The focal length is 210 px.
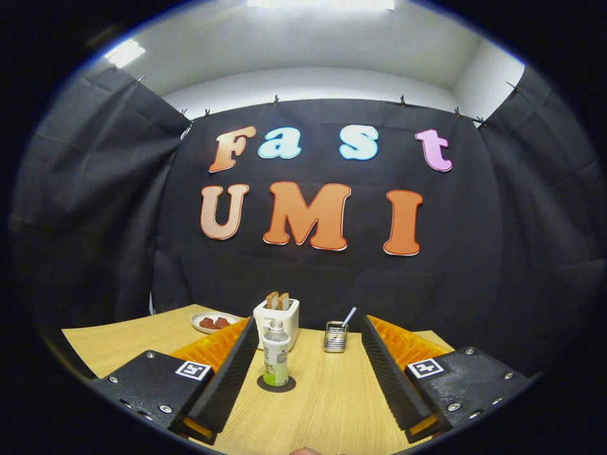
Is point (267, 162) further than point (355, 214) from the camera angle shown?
Yes

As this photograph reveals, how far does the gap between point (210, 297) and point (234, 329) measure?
0.906 metres

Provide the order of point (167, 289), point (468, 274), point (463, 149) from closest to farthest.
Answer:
1. point (468, 274)
2. point (463, 149)
3. point (167, 289)

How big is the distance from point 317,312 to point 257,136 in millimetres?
1004

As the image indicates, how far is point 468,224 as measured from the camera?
2.227 ft

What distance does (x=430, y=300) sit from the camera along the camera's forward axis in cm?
65.5

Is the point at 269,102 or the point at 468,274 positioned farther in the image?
the point at 269,102

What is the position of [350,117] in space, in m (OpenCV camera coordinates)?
(0.232, -0.642, 0.895)

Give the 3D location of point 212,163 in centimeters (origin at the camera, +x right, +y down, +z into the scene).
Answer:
(-49.4, -40.1, 99.7)

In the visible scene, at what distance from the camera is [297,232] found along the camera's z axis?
789 mm

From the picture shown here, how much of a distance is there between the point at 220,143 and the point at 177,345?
1.116 metres

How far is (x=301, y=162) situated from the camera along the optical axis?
865 millimetres

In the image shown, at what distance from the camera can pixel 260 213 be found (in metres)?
0.847

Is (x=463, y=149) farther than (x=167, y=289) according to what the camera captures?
No

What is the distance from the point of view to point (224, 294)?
33.55 inches

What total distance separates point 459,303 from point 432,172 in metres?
0.658

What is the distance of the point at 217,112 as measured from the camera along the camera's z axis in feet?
3.728

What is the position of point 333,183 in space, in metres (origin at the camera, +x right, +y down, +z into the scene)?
(0.118, -0.201, 0.802)

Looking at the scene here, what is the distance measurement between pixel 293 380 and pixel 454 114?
5.384 ft

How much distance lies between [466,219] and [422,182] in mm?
273

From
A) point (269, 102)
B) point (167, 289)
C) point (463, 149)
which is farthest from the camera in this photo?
point (269, 102)

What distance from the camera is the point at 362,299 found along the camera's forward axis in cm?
71.2

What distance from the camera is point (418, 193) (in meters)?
0.743
